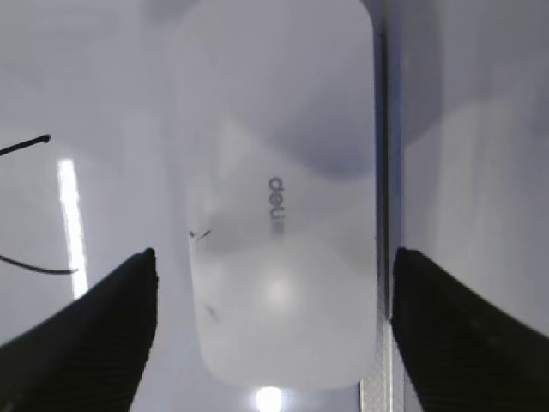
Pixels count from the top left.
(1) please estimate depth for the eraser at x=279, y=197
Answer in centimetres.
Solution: ~13 centimetres
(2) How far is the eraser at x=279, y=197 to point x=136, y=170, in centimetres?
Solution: ~6 centimetres
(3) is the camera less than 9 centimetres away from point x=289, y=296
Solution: no
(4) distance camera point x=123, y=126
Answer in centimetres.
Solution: ~16 centimetres
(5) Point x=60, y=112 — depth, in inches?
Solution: ~6 inches
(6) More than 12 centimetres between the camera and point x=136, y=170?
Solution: yes
